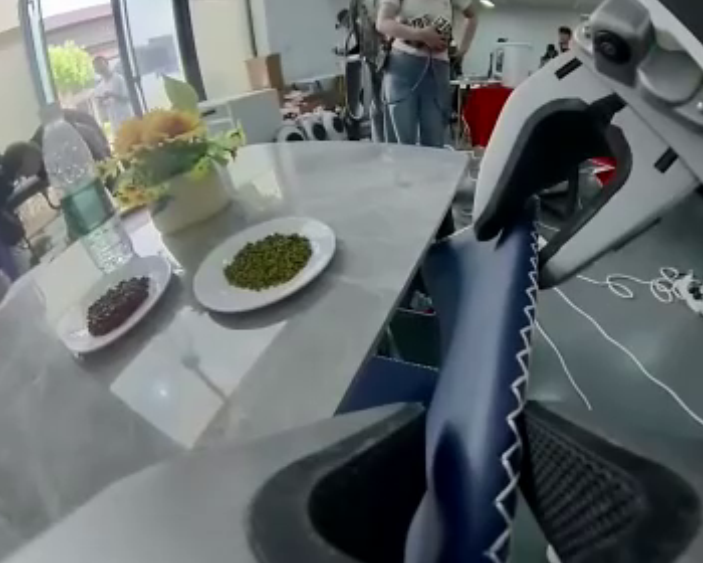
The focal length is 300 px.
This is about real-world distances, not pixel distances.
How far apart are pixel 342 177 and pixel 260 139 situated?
2.65 m

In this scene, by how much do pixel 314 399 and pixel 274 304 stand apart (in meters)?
0.11

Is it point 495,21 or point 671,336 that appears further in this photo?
point 495,21

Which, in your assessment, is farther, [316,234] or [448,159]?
[448,159]

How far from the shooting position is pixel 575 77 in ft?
0.32

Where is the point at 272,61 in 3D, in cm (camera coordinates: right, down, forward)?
(-114.2, -257.2, 331.8)

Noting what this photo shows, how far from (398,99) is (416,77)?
0.14 metres

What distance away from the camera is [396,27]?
42.24 inches

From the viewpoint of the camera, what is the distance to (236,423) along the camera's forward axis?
0.21 meters

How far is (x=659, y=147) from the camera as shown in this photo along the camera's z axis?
7.2cm

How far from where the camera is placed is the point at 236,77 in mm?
3611

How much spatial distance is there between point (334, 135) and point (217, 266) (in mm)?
3230

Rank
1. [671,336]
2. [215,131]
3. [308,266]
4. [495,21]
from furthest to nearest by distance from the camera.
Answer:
1. [495,21]
2. [215,131]
3. [671,336]
4. [308,266]

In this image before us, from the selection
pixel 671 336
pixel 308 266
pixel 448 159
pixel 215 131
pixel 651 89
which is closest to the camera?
pixel 651 89

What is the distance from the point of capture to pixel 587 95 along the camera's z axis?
95mm

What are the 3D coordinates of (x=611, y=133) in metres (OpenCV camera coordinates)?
(0.110, -0.067, 0.090)

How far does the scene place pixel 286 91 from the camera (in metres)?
3.59

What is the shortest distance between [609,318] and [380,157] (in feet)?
3.65

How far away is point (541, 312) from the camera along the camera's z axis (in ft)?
3.50

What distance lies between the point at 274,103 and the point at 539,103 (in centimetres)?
325.1

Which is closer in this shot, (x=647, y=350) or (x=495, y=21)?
(x=647, y=350)

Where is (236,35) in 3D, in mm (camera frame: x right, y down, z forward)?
(-1737, -3019, 3371)

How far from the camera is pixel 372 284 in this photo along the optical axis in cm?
28.6
